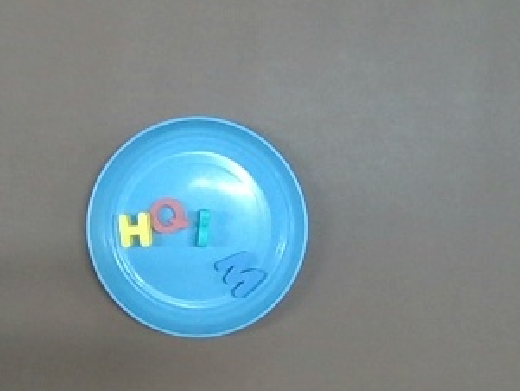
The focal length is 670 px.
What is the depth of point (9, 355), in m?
0.638
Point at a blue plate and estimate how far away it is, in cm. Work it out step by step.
Pixel: (197, 208)
Opposite edges: (87, 227), (306, 227)
Size in the image = 306 - 87 = 219 px
Real size ≈ 19.7 cm
Distance from the camera = focal length * real size / size in the image = 670 * 19.7 / 219 = 60.3 cm
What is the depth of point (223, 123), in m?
0.591
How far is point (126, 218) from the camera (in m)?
0.617
